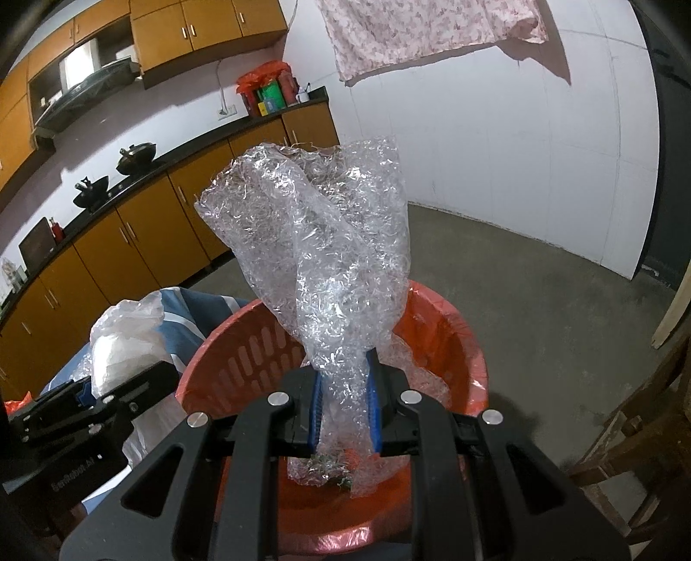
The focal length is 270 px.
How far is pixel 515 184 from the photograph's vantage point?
91.8 cm

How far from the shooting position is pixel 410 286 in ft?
0.81

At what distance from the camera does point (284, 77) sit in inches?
60.39

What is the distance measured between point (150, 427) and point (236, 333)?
182 mm

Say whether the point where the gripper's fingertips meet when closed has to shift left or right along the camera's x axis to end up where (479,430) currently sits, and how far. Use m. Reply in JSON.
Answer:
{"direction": "right", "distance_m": 0.036}

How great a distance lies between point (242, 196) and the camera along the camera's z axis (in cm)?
11.3

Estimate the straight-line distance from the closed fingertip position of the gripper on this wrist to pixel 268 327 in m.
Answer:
0.20

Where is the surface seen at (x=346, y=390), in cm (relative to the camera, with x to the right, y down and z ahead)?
(0.0, 3.8, 8.7)

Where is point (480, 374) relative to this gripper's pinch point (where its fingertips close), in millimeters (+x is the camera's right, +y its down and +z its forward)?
(90, 26, 26)

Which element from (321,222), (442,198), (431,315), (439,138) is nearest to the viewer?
(321,222)

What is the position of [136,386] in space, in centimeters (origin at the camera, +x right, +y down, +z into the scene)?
(-10.3, 5.2, 9.3)

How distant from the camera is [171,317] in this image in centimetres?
35.8

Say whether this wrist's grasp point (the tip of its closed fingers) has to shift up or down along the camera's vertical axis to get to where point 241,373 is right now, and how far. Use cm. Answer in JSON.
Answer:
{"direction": "down", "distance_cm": 7.2}

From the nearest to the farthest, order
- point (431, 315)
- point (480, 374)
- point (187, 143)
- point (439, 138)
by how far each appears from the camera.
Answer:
point (480, 374) → point (431, 315) → point (439, 138) → point (187, 143)

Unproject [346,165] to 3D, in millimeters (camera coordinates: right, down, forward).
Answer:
(0, -56, 121)

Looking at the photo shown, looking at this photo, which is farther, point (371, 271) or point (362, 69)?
point (362, 69)

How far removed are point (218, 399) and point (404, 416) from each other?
0.795 feet

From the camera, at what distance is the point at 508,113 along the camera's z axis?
2.439 ft

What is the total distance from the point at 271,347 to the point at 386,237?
0.813 feet

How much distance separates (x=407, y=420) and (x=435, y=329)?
0.559 feet

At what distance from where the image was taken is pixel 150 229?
1210mm

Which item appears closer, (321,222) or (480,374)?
(321,222)

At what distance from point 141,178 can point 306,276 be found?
1.63 metres

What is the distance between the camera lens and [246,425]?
0.197ft

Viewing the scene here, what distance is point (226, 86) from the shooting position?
151.4 centimetres

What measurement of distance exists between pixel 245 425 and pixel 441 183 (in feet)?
4.70

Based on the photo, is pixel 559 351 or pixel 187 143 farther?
pixel 187 143
